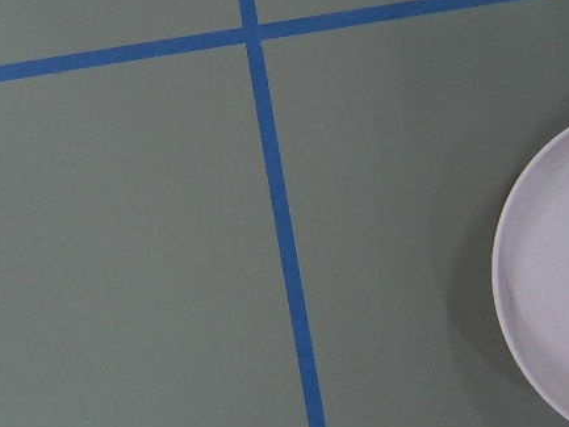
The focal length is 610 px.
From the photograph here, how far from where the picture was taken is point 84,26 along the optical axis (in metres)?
0.366

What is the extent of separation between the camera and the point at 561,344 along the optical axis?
38.0cm

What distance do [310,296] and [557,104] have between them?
19.5 centimetres

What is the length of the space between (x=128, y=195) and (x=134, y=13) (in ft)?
0.371

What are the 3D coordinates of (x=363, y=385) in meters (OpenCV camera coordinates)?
(0.047, 0.103, 0.378)

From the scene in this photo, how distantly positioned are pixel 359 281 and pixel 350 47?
5.70 inches

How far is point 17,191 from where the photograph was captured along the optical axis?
36.3cm

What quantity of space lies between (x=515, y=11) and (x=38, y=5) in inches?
11.76

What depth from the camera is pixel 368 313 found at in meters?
0.378

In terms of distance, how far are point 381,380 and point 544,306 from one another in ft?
0.352

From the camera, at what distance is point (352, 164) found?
0.378 m

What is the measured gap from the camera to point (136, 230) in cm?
36.8

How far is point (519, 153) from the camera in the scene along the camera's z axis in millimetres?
386

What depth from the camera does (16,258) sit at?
1.190ft

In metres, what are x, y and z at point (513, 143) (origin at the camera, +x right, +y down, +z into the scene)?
(0.141, -0.043, 0.386)

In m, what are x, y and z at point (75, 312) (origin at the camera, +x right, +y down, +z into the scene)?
(-0.126, 0.059, 0.365)

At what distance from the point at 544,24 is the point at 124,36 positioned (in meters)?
0.264

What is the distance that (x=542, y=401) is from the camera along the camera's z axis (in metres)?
0.386
